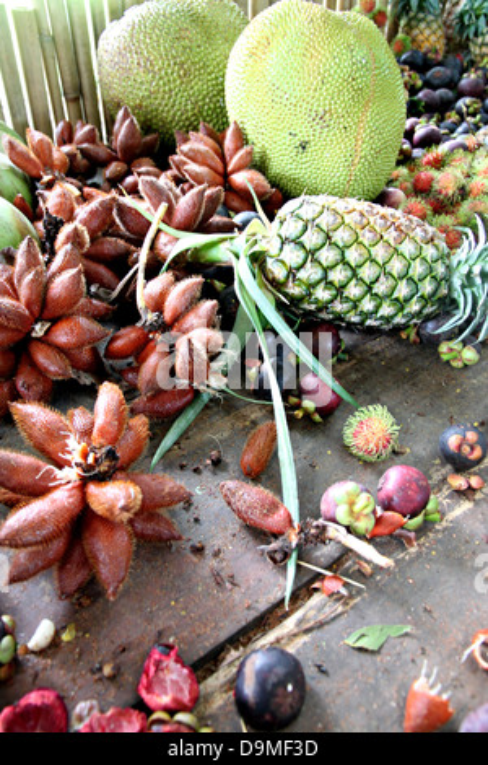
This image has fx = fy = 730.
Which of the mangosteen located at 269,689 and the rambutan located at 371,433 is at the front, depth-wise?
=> mangosteen
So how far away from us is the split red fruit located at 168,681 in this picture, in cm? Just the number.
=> 47.9
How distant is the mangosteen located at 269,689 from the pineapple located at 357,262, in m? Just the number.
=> 0.389
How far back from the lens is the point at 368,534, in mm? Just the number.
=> 567
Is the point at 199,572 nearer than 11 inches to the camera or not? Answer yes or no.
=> No
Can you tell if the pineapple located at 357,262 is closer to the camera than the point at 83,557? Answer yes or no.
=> No
